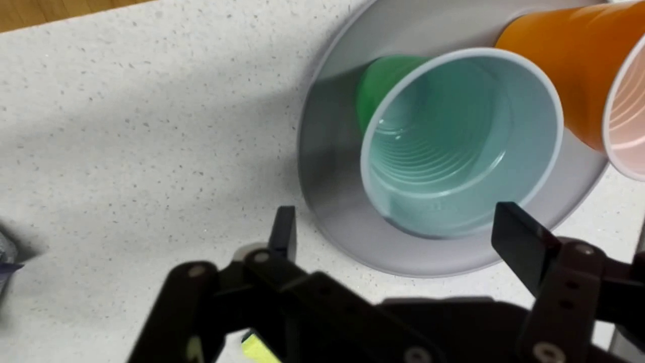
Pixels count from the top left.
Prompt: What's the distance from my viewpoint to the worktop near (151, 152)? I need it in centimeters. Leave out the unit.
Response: 26.9

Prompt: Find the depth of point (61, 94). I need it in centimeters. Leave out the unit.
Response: 24.3

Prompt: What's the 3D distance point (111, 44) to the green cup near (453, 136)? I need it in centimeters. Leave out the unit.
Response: 22.5

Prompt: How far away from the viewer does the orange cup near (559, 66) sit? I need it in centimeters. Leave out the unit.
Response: 19.9

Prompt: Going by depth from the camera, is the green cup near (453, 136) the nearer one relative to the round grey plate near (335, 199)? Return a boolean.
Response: true

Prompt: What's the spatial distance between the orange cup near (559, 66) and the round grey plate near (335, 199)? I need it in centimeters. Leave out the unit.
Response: 17.6

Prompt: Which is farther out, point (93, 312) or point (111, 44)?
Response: point (93, 312)

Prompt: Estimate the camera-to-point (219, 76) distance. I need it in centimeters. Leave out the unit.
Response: 25.2

